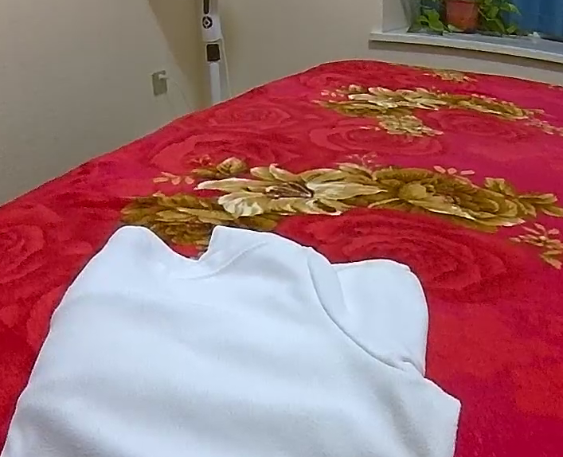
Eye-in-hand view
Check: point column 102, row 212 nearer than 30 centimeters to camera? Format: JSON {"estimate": false}
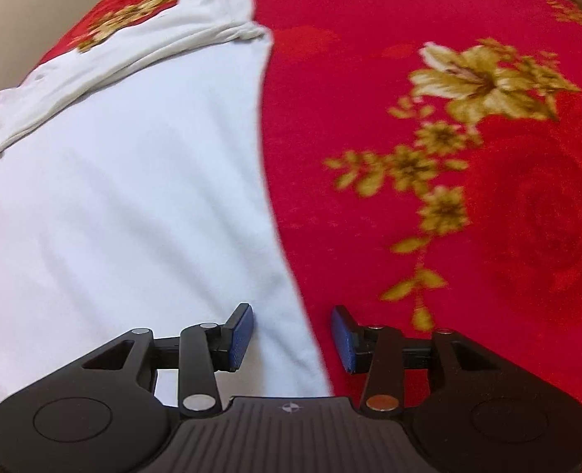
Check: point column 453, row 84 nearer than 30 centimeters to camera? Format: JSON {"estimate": true}
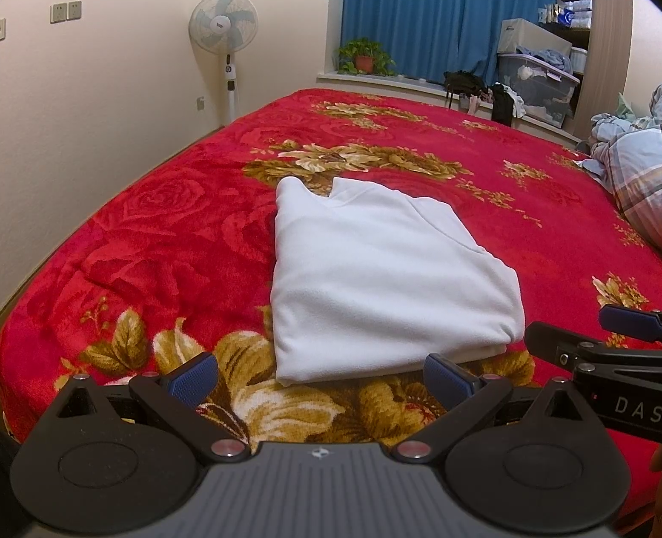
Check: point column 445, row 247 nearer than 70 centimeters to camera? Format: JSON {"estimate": true}
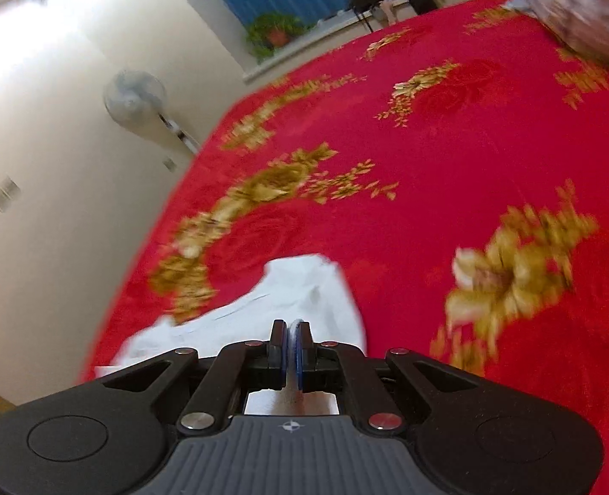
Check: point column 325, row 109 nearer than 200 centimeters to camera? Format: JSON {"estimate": true}
